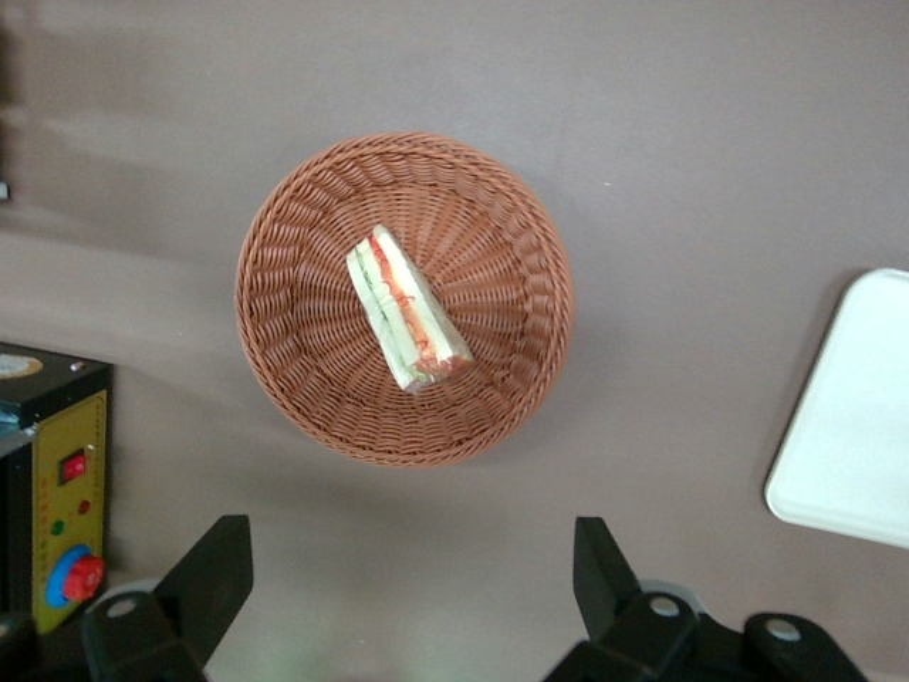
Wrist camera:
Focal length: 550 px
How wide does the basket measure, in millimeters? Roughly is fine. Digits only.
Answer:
292
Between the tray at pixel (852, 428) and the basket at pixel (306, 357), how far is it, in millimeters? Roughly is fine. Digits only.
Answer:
545
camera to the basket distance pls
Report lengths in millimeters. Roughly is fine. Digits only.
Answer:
534
